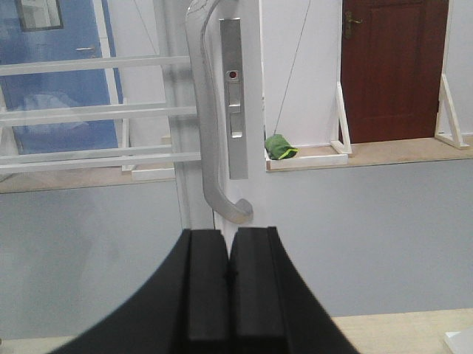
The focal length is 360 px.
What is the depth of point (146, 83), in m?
0.505
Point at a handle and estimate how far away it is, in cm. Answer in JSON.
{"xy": [239, 213], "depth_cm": 52.9}
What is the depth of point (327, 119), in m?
3.108
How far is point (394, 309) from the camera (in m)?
1.381
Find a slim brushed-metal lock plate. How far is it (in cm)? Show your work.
Position in the image: (230, 33)
Opposite edges: (225, 99), (243, 98)
Apparent size = √((243 − 225)² + (99 − 98)²) = 18 px
Real size ≈ 2.5 cm
Depth = focal length × real size ÷ apparent size = 360 × 2.5 ÷ 18 = 50.0 cm
